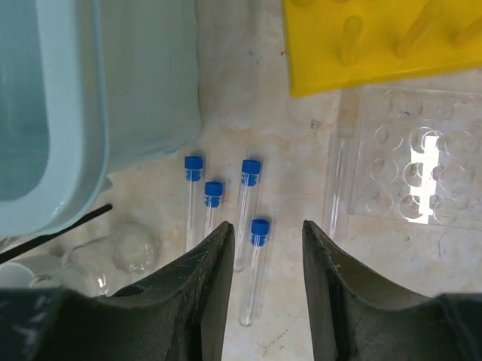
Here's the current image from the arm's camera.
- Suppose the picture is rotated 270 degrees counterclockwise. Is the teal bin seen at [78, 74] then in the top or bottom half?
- top
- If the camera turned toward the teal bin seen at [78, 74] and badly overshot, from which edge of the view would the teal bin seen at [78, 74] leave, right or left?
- right
